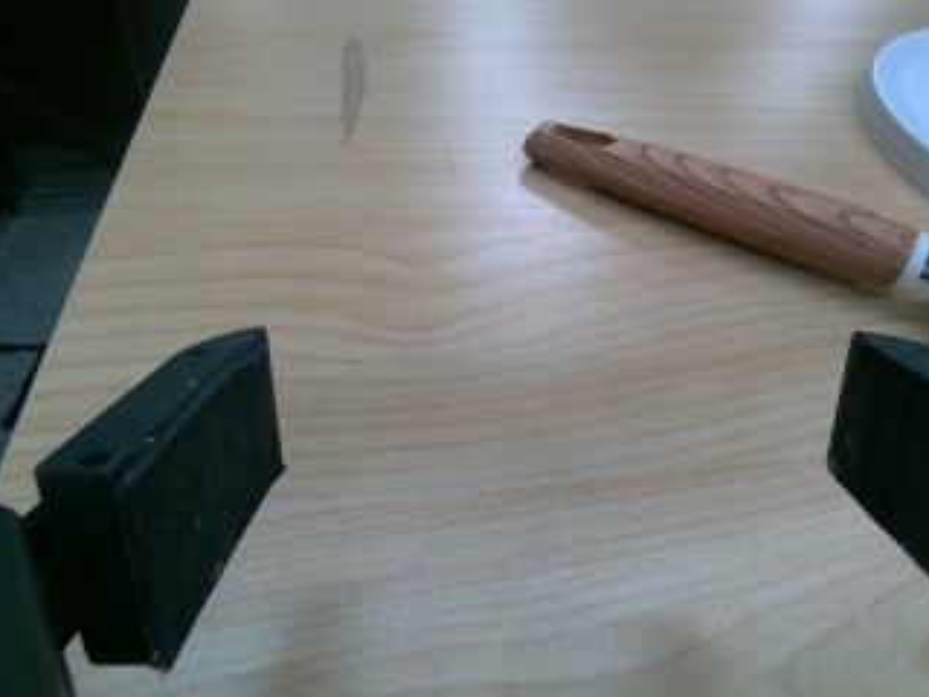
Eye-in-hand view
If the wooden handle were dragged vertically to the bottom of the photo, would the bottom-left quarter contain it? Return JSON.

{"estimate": "no"}

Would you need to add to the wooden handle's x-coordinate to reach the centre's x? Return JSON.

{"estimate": "no"}

